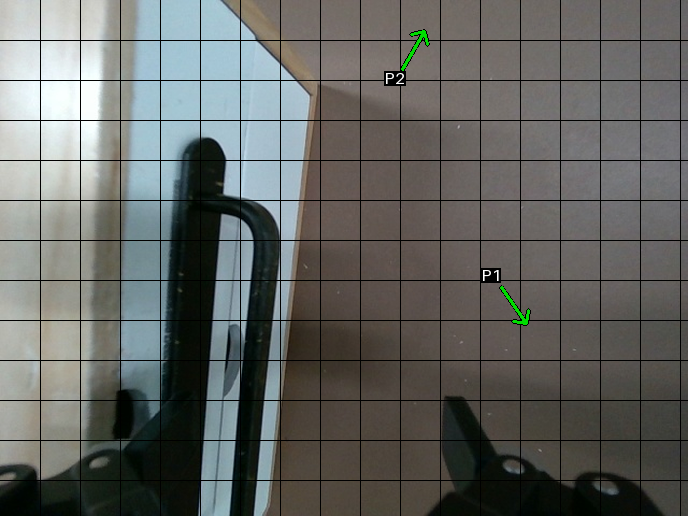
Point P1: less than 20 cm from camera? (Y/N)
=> N
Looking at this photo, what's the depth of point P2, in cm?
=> about 28.6 cm
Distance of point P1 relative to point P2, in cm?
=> about 21.6 cm
